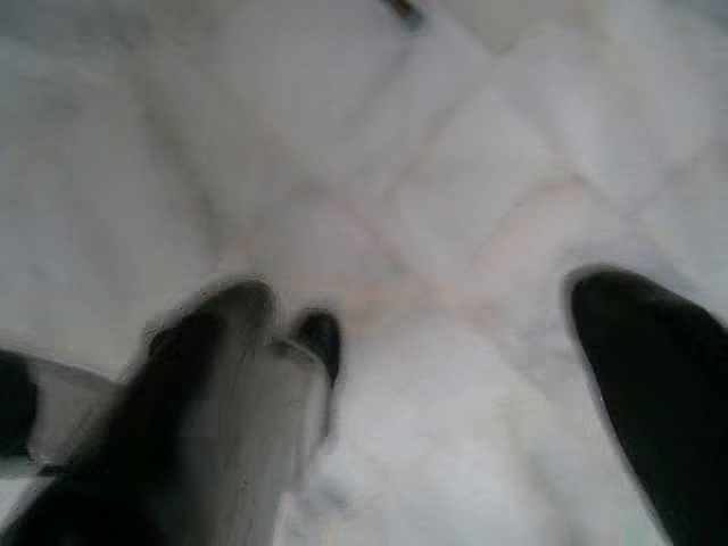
real distance pixel 251,264 to pixel 440,213 ... 27 cm
pixel 440,213 depth estimate ... 61 cm
3D distance between pixel 607,387 and pixel 415,430 ... 58 cm
camera depth of pixel 345,451 ... 64 cm
pixel 350,281 depth from viewpoint ... 63 cm
